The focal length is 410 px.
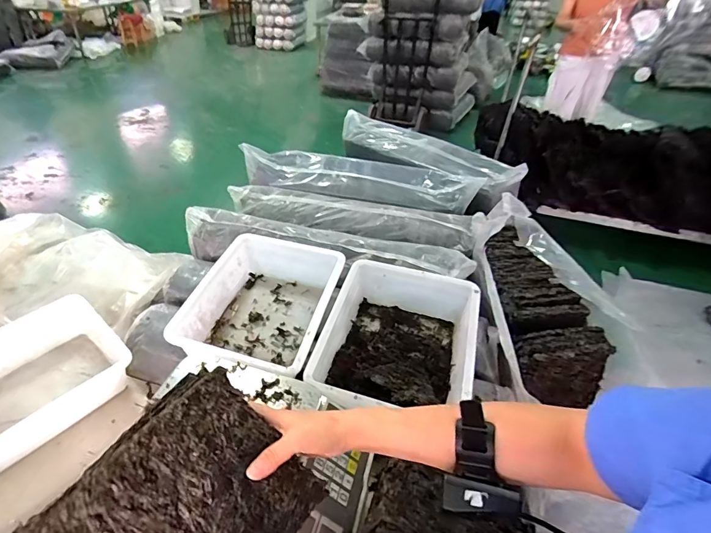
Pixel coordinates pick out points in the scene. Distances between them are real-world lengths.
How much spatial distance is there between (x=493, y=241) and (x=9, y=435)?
1.158 m

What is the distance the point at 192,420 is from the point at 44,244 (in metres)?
1.103

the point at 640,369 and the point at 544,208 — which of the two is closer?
the point at 640,369

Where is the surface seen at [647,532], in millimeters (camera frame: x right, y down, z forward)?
(171, 158, 261)

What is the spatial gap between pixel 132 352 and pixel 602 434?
85.0 centimetres

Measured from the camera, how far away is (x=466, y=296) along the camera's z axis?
0.902 m

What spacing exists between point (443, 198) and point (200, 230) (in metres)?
0.737

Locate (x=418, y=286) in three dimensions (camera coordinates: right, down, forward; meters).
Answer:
(0.136, 0.044, 0.929)

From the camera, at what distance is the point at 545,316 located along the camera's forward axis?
0.910 metres

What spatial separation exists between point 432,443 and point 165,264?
965 millimetres

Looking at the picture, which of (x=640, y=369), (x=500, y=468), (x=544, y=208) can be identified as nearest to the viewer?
(x=500, y=468)

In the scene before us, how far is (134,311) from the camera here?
996 mm

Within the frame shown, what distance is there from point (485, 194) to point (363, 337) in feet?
2.278

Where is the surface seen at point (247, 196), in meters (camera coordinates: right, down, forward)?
(-0.347, -0.224, 1.288)

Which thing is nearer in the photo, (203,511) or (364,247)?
(203,511)

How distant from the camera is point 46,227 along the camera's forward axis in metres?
1.145

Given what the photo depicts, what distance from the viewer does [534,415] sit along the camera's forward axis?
1.369 ft

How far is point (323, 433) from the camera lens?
420 millimetres

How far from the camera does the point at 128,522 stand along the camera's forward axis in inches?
12.59

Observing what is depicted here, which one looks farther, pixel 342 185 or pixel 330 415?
pixel 342 185

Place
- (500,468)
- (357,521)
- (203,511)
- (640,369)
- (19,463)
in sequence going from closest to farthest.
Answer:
(203,511)
(500,468)
(357,521)
(19,463)
(640,369)

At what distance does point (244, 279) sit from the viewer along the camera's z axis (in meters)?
1.012

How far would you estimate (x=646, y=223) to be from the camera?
225.3 centimetres
